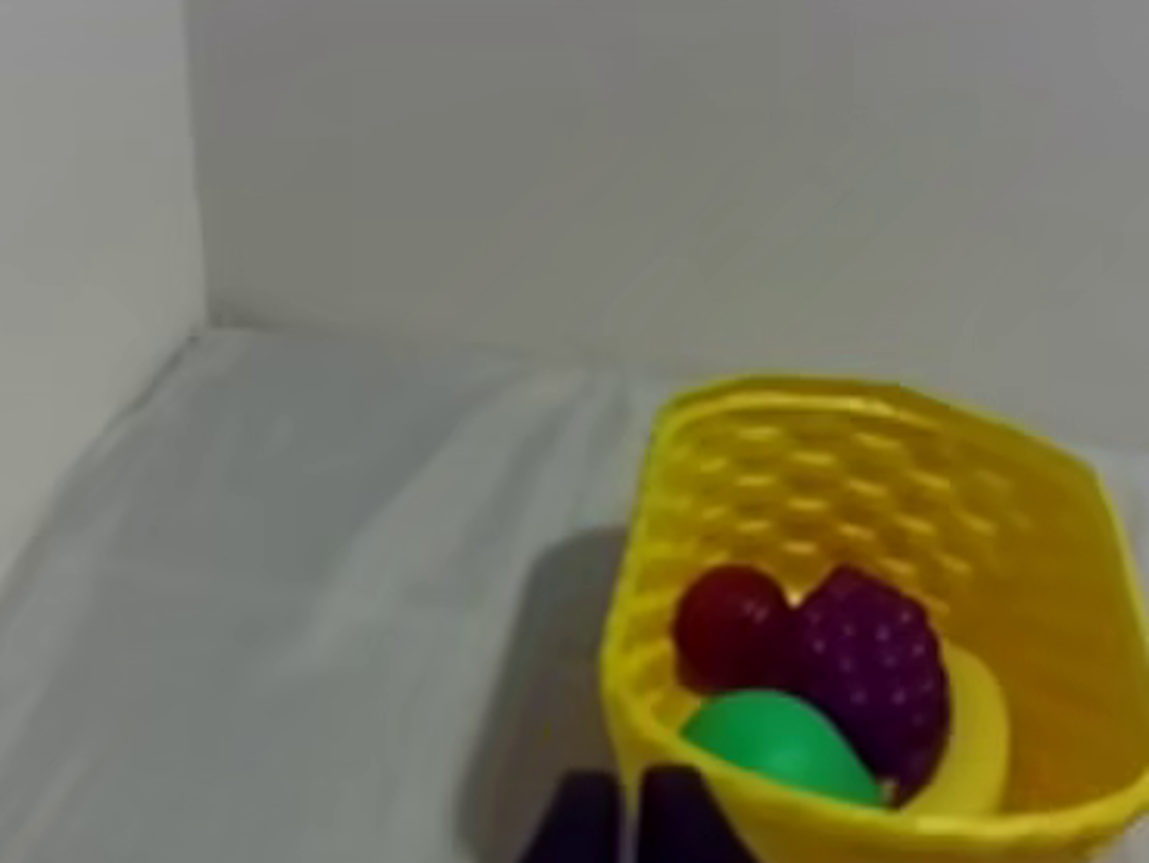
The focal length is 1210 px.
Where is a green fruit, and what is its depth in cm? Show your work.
Position in the image: (758, 727)
Opposite edges: (704, 708), (867, 770)
Size in pixels = sqrt((867 - 704)^2 + (770 - 708)^2) = 174 px
Actual size: about 6.3 cm
Distance from the camera = focal length * actual size / size in pixels = 1210 * 6.3 / 174 = 43.8 cm
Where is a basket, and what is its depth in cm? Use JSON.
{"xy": [814, 472], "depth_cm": 53.8}
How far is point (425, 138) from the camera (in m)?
0.671
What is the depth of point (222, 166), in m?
0.703
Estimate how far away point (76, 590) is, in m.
0.553
